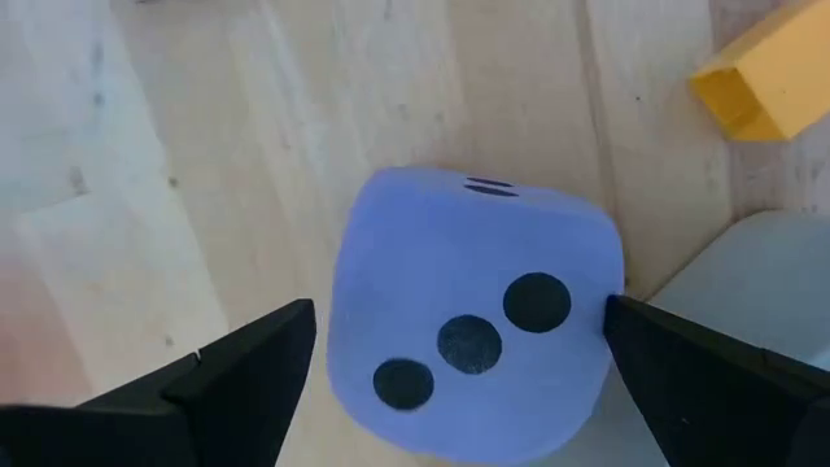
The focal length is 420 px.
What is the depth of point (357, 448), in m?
0.22
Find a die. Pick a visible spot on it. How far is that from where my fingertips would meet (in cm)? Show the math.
Where the fingertips would meet: at (457, 311), depth ≈ 11.0 cm
Die: at (474, 330), depth ≈ 10.8 cm
Ahead = object depth - fingertip depth = 10.8 - 11.0 = -0.2 cm
Right of the fingertips ≈ 0.4 cm
Down from the fingertips ≈ 0.5 cm
Straight-line distance = √(ahead² + right² + down²) = √((-0.2)² + 0.4² + 0.5²) = 0.7 cm
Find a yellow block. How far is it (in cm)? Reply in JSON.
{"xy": [765, 83], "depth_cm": 13.0}
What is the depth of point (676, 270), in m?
0.18
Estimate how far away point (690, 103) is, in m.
0.16
